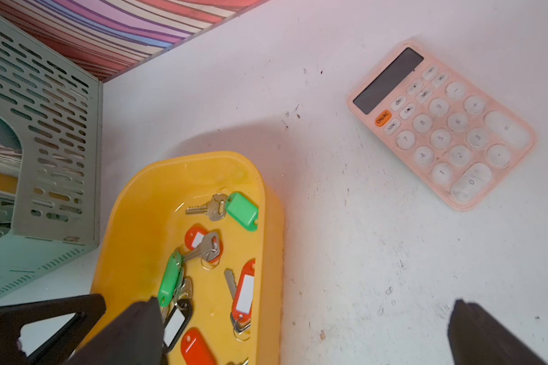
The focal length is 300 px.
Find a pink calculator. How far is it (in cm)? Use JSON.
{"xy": [447, 128], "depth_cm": 26.4}
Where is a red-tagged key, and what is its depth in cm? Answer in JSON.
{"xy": [193, 347], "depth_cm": 28.2}
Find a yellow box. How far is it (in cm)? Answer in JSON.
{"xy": [148, 224], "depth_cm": 32.6}
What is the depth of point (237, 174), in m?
0.301
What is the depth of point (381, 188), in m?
0.276
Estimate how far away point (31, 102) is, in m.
0.370
